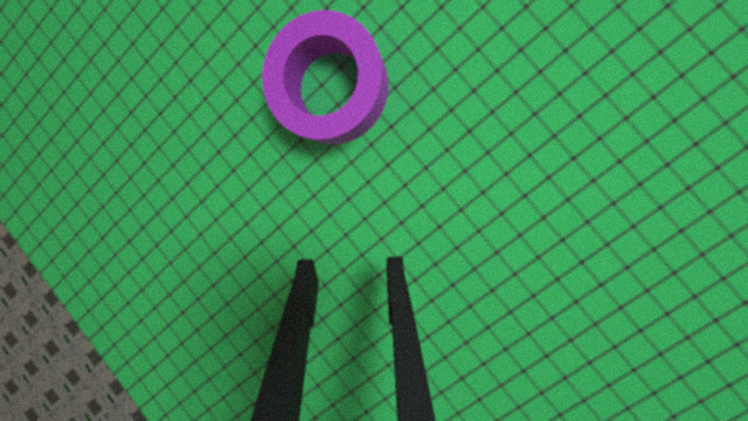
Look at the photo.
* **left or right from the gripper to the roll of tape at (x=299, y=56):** left
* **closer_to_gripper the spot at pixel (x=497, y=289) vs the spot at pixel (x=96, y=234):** the spot at pixel (x=497, y=289)
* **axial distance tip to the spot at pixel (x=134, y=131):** 8.3 cm
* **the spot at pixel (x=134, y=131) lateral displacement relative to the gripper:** 11.5 cm left
